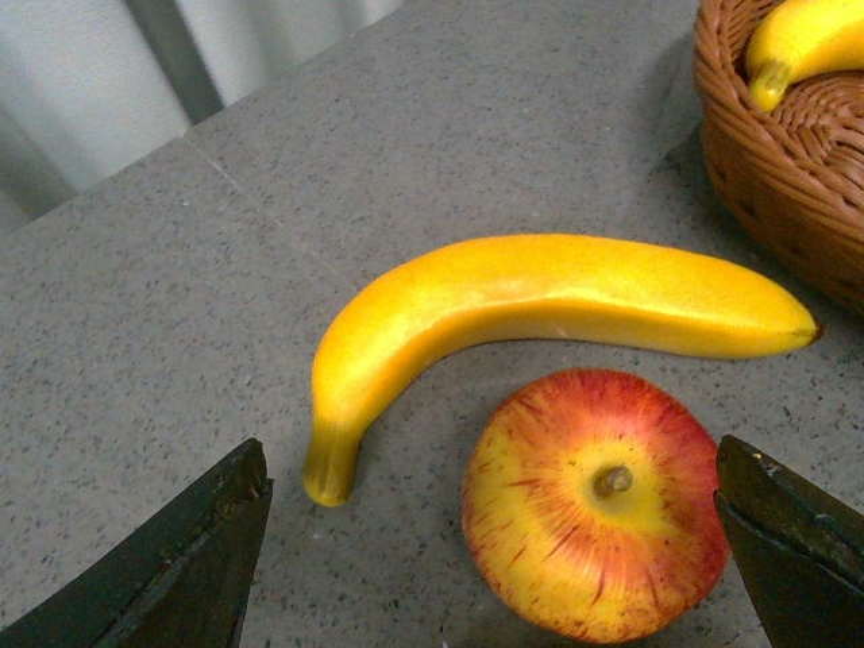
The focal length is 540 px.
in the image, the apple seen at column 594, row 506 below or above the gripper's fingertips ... below
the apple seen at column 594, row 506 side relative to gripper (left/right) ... right
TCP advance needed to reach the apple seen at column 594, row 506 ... 1 centimetre
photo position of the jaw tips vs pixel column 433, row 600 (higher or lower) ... higher
